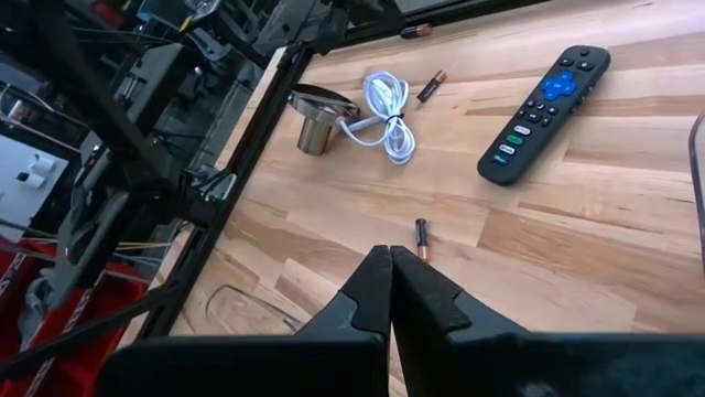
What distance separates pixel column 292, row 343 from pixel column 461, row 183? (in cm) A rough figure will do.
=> 34 cm.
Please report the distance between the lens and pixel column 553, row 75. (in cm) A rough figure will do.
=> 31 cm.
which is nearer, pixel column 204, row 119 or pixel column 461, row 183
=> Pixel column 461, row 183.
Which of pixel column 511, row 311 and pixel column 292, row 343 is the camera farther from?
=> Pixel column 511, row 311.
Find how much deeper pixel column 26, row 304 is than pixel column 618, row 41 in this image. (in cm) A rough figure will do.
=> 144 cm.
